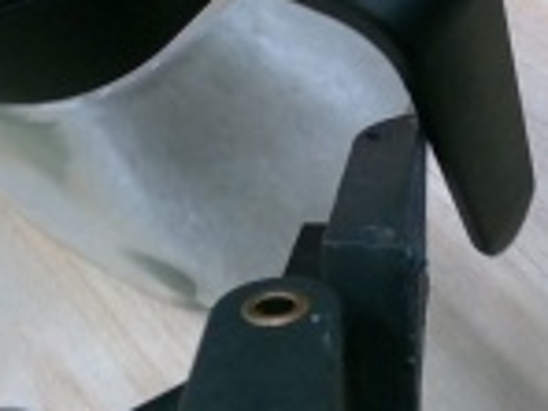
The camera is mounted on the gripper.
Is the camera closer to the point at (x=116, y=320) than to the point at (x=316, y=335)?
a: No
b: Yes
a
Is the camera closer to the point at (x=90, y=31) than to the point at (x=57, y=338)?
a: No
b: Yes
b
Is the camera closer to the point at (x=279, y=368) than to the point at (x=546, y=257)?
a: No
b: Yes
b
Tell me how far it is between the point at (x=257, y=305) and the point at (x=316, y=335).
0.8 centimetres
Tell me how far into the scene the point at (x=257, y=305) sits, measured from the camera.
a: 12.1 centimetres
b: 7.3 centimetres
b
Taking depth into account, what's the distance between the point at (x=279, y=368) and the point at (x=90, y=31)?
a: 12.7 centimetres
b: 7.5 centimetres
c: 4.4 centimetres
c
